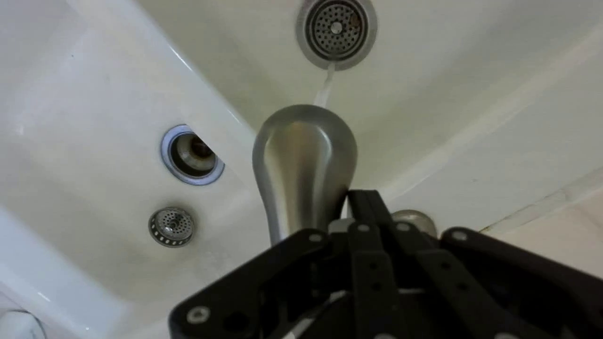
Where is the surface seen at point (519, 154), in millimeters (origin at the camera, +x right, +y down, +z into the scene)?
(212, -17, 339)

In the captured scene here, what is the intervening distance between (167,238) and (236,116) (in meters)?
0.371

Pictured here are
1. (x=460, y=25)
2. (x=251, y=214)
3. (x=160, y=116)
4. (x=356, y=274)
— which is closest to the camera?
(x=356, y=274)

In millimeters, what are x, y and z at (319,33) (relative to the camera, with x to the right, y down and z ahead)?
(22, -200, 499)

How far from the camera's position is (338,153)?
0.178 metres

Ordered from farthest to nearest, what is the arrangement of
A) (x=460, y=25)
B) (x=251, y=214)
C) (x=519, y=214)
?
1. (x=251, y=214)
2. (x=460, y=25)
3. (x=519, y=214)

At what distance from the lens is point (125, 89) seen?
1.848 ft

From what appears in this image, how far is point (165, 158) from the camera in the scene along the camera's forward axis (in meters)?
0.618

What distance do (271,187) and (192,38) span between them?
1.280ft

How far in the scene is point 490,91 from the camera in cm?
35.4

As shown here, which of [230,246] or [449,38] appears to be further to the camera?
[230,246]

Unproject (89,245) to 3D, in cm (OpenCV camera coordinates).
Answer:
(-38.1, 13.1, 61.4)

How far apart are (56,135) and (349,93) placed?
513mm

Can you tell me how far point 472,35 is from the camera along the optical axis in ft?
1.536

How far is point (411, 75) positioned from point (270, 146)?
393 mm

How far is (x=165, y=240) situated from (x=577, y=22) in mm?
666

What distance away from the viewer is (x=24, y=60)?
53.9 cm

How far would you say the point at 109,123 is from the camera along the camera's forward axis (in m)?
0.592

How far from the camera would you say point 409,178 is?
14.52 inches

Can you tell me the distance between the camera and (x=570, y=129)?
324 millimetres

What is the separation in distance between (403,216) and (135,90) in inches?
18.24

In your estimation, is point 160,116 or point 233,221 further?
point 233,221

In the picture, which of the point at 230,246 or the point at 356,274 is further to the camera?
the point at 230,246
